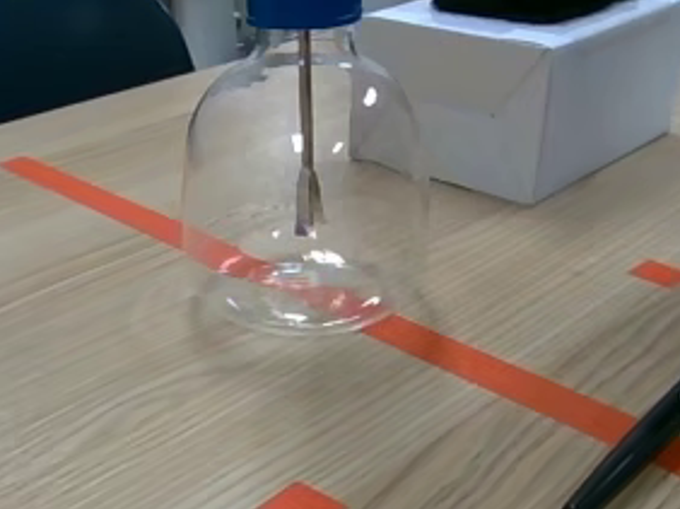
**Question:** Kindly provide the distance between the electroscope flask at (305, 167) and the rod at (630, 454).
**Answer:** 5.5 in

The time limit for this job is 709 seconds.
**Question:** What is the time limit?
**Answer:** 709 seconds

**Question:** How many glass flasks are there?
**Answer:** One flask

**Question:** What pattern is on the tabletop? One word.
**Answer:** Woodgrain

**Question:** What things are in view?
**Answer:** Glass flask with blue top, white box, orange-red tape, wooden table, black objects

